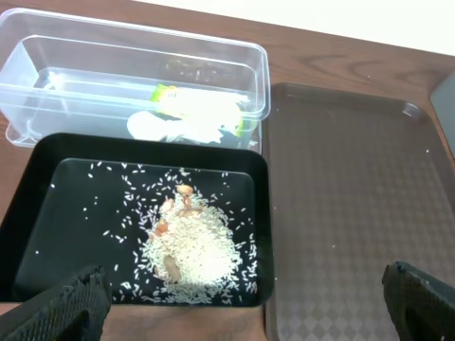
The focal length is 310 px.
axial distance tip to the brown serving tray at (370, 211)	0.286 m.
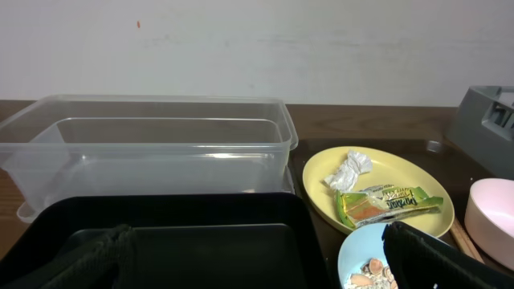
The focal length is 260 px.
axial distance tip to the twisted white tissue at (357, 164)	0.254 m.
